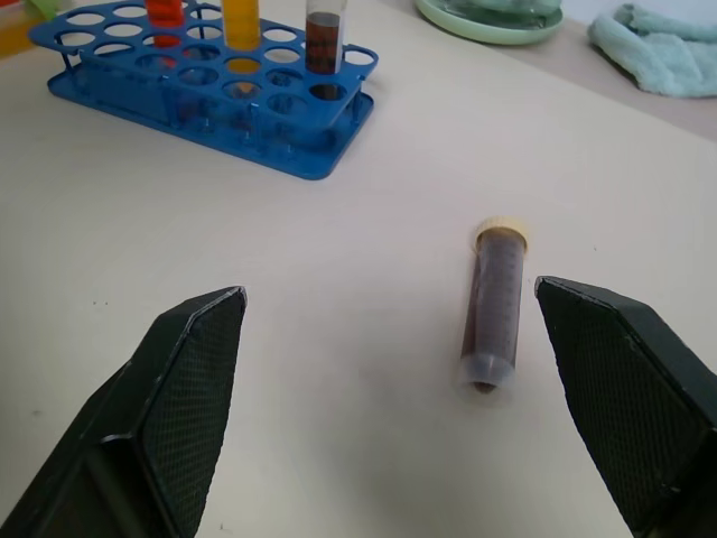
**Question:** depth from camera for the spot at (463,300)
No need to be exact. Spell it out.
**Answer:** ten inches

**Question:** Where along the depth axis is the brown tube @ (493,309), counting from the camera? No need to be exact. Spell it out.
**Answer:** nine inches

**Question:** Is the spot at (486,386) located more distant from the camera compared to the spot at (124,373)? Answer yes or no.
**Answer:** yes

